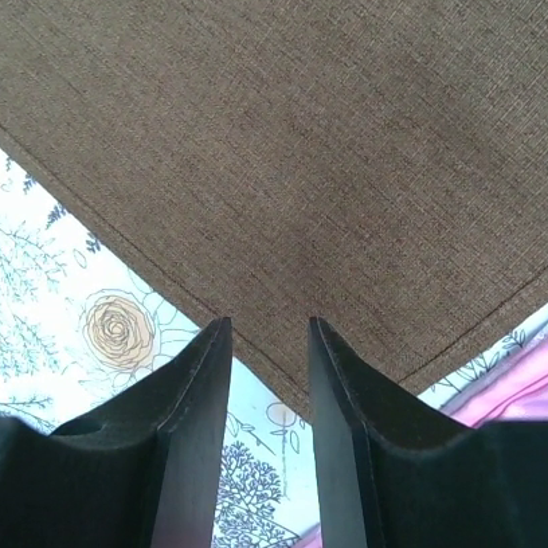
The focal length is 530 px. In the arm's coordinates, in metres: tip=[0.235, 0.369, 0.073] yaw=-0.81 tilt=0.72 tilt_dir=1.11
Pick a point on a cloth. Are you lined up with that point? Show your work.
Cloth: pixel (384, 134)
Where the gripper would land if it went straight down: (312, 284)
Gap right in the picture ≈ 0.025 m
Gap up in the picture ≈ 0.055 m
Picture right, in the arm's axes = (cos(yaw), sin(yaw)) = (cos(-0.81), sin(-0.81)) = (0.689, -0.724)
Picture up, in the arm's axes = (-sin(yaw), cos(yaw)) = (0.724, 0.689)
Move = gap right × picture right + gap up × picture up = 0.025 × (0.689, -0.724) + 0.055 × (0.724, 0.689) = (0.057, 0.020) m
New position = tip + move = (0.235, 0.369) + (0.057, 0.020) = (0.292, 0.389) m
Distance to move = √(0.057² + 0.020²) = 0.060 m
Lined up (within 0.02 m)? 0.060 ≥ 0.02, so no
